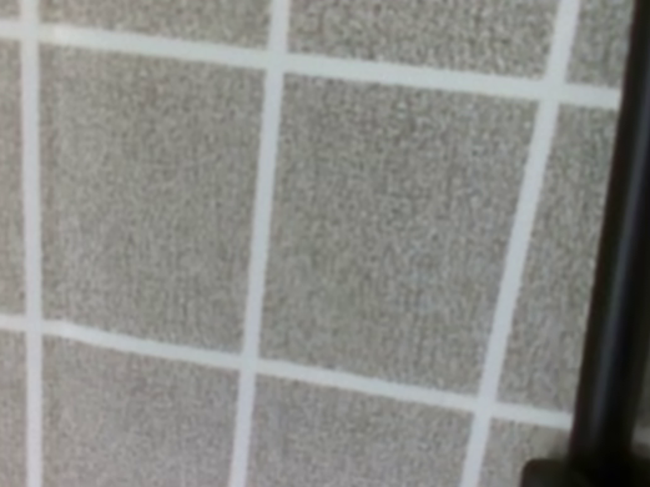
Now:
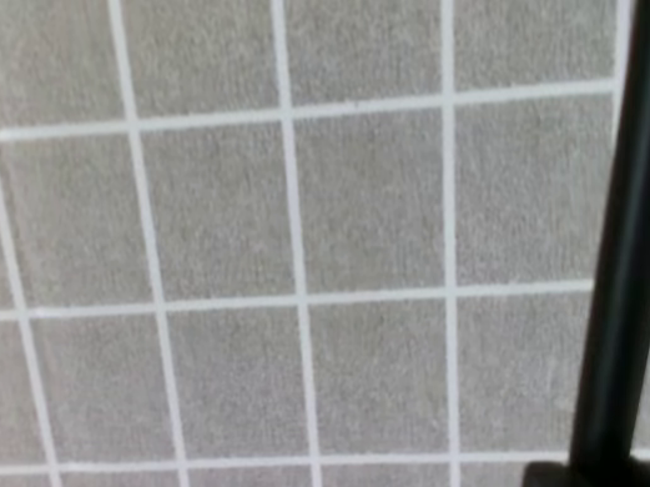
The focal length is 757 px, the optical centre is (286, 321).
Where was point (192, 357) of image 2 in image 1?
[314, 173]
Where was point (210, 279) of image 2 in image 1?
[387, 21]
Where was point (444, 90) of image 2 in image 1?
out of view
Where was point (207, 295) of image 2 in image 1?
[374, 53]
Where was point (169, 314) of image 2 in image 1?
[293, 79]
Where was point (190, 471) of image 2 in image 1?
[257, 379]
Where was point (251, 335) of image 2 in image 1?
[433, 147]
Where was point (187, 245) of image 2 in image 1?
out of view
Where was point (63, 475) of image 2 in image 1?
[39, 346]
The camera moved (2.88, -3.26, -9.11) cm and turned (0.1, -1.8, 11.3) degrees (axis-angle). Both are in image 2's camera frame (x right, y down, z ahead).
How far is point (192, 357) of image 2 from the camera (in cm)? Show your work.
Same point in image 1: (314, 173)
Lens distortion: small
Without the rotation = (314, 173) rotated by (-0.1, 1.8, -11.3) degrees = (308, 169)
Shift in y = 169 − 357 = -188 px
Pixels from centre = 169 − 321 = -152 px
Depth = (focal length × move down − pixels from centre × move ahead) ÷ shift = (757 × (-3.26) − (-152) × (-9.11)) ÷ (-188) = (-2467.82 − 1384.72) ÷ (-188) = -3852.54 ÷ (-188) = 20.5 cm
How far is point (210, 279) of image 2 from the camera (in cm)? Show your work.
Same point in image 1: (387, 21)
Lens distortion: small
Without the rotation = (387, 21) rotated by (-0.1, 1.8, -11.3) degrees = (350, 5)
Shift in y = 5 − 279 = -274 px
Pixels from centre = 5 − 321 = -316 px
Depth = (focal length × move down − pixels from centre × move ahead) ÷ shift = (757 × (-3.26) − (-316) × (-9.11)) ÷ (-274) = (-2467.82 − 2878.76) ÷ (-274) = -5346.58 ÷ (-274) = 19.5 cm
